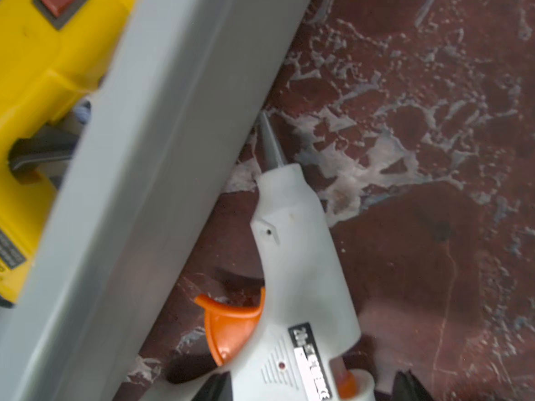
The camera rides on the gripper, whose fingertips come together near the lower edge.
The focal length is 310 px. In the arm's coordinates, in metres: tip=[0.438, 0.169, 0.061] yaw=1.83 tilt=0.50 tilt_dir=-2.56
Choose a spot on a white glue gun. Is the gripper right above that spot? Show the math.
White glue gun: pixel (279, 344)
Where the gripper would land: (322, 354)
Offset right in the picture ≈ -0.018 m
Offset up in the picture ≈ 0.002 m
Picture right, in the arm's axes = (cos(yaw), sin(yaw)) = (cos(1.83), sin(1.83)) = (-0.256, 0.967)
Picture up, in the arm's axes = (-sin(yaw), cos(yaw)) = (-0.967, -0.256)
Move = offset right × picture right + offset up × picture up = -0.018 × (-0.256, 0.967) + 0.002 × (-0.967, -0.256) = (0.003, -0.018) m
Target = tip + move = (0.438, 0.169) + (0.003, -0.018) = (0.441, 0.151) m
Distance to move = √(0.003² + (-0.018)²) = 0.018 m
Lined up (within 0.02 m)? 0.018 < 0.02, so yes
